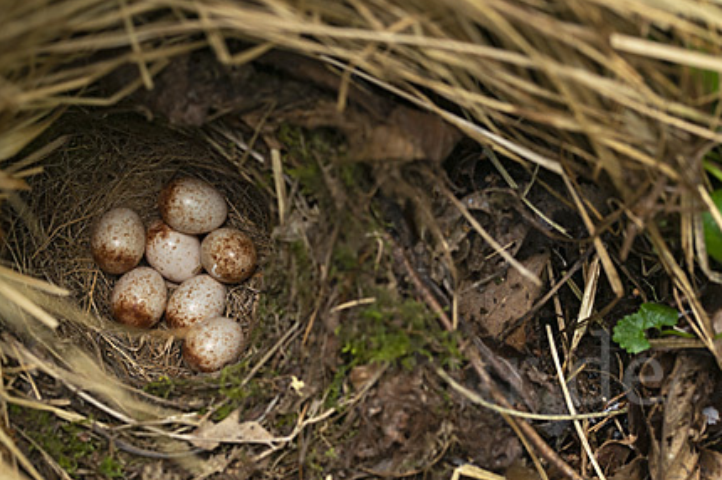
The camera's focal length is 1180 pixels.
A grasp on the nest cup requires a jaw opening of about 7.1 centimeters.
The distance of the clutch of eggs near (178, 267) from the speckled egg near (192, 205) is about 2.3 centimeters.
The speckled egg near (192, 205) measures 1.6 centimeters across.
